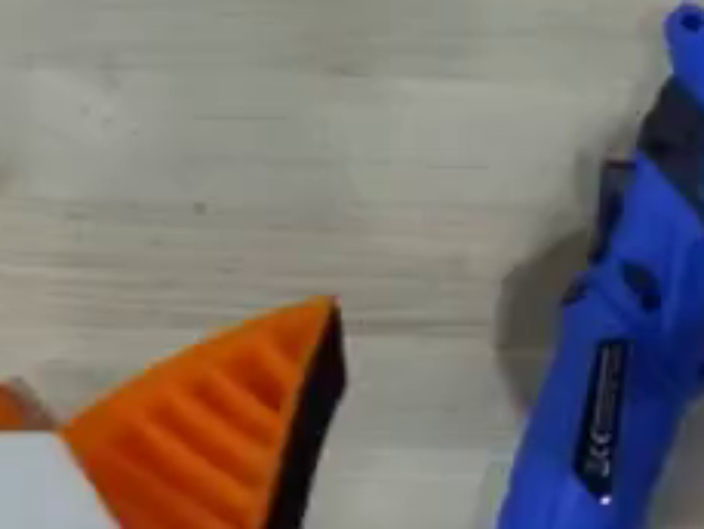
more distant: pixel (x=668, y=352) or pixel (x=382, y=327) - pixel (x=382, y=327)
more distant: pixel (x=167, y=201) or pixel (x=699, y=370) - pixel (x=167, y=201)
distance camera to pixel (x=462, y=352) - 39.7 cm
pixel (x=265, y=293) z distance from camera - 41.5 cm
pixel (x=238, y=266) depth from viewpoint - 41.7 cm
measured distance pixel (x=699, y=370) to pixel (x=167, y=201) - 19.7 cm
